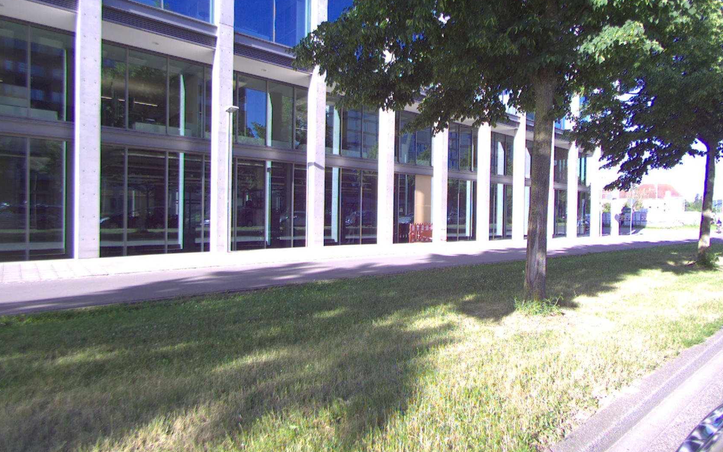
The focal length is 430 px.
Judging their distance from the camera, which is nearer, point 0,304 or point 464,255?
point 0,304

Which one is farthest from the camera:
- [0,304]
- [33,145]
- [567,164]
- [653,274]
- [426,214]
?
[567,164]

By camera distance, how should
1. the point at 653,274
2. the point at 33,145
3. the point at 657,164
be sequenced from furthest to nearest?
the point at 657,164 → the point at 33,145 → the point at 653,274

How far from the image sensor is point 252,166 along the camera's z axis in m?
30.7

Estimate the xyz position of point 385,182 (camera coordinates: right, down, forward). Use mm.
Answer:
(1101, -1871, 18744)

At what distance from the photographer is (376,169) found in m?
20.9

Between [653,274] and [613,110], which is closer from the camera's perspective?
[653,274]

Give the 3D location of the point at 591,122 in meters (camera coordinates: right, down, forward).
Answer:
(7.46, -3.24, 13.57)

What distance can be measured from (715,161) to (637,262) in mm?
3735

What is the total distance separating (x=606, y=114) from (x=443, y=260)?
684cm

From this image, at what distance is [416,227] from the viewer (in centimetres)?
2238

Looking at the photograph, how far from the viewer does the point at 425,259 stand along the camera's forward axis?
44.1 ft

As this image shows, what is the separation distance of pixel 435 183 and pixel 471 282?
12.8 meters

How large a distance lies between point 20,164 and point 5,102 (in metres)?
11.6

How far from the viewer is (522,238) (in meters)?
24.6

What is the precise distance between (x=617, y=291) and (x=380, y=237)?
11770 mm

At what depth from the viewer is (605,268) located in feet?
37.3

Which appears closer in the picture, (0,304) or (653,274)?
(0,304)

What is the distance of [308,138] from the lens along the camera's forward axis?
16.6 metres

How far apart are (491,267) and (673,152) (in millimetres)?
9252

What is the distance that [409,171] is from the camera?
22325 mm

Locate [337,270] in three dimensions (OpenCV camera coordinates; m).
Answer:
(-0.59, 1.06, 10.77)

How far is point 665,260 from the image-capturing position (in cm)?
1402
